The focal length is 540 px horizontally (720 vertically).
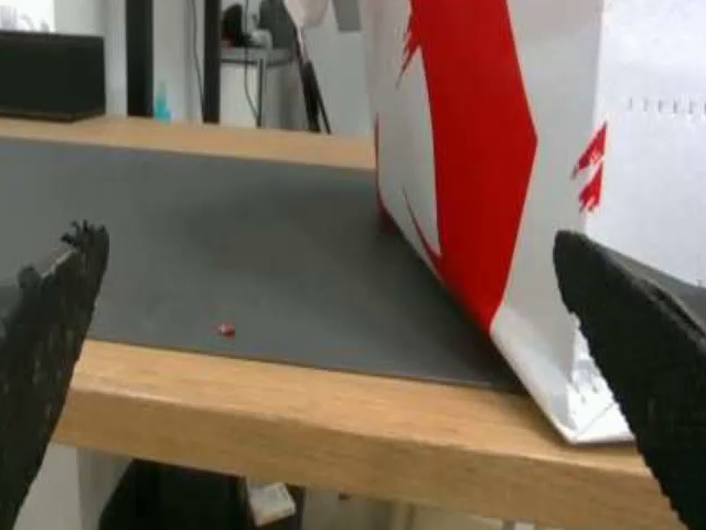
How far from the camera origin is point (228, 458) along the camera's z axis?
0.24m

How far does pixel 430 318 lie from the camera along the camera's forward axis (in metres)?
0.32

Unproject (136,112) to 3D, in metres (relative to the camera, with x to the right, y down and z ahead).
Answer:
(-0.430, -0.228, 1.016)

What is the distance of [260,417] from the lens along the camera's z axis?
23.4cm

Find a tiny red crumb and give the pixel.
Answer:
(228, 329)

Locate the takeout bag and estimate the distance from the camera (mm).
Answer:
[532, 69], 217 mm

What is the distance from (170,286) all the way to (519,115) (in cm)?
21.1

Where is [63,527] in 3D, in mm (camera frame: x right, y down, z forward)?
(-601, 410, 1060)

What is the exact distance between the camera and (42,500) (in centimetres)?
104.9

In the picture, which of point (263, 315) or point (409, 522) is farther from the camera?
point (409, 522)

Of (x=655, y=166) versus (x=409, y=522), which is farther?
(x=409, y=522)

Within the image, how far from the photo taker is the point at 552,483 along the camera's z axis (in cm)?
23.6

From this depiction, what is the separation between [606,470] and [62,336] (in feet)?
0.71

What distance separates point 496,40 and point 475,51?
1.2 cm

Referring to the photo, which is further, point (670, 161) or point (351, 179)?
point (351, 179)

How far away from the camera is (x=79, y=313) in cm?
10.6

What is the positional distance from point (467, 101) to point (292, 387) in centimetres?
12.6

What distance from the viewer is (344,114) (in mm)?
3121

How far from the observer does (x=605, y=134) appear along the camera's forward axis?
0.20m
